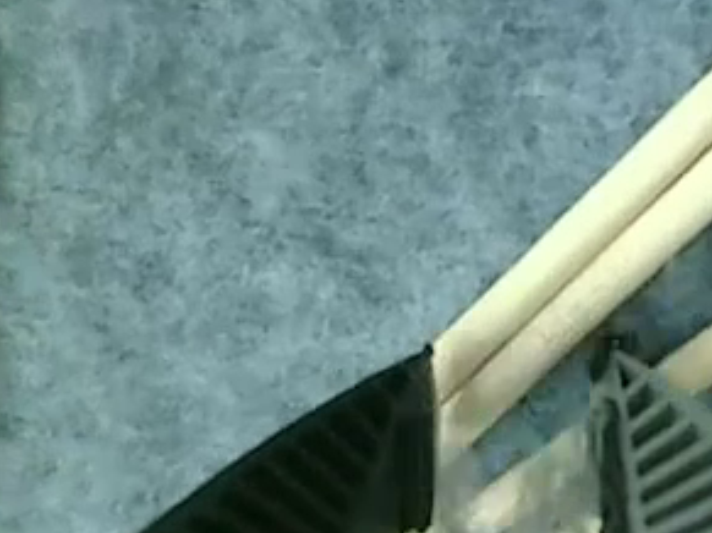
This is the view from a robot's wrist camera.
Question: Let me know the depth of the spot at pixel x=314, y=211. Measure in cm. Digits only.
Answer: 12.4

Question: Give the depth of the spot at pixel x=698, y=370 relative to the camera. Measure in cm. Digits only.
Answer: 12.3

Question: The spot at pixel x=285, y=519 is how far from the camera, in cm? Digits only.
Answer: 10.5

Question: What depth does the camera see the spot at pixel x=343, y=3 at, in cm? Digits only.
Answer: 11.3

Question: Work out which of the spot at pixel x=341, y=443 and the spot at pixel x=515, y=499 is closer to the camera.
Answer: spot at pixel x=341, y=443

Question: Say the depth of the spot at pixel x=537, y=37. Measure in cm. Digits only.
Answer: 11.2

